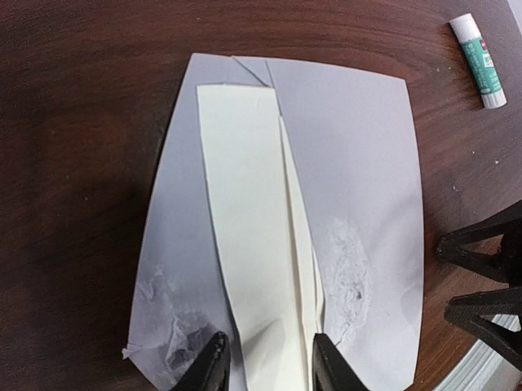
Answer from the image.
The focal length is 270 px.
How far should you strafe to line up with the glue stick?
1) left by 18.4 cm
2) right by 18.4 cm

2) right by 18.4 cm

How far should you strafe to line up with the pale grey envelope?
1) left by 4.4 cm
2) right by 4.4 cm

2) right by 4.4 cm

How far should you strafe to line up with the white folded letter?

Left by 0.7 cm.

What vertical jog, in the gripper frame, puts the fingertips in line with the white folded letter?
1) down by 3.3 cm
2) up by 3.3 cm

2) up by 3.3 cm

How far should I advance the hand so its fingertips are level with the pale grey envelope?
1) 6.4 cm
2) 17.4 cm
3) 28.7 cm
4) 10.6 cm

1) 6.4 cm

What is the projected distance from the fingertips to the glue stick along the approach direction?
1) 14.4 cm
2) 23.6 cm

1) 14.4 cm

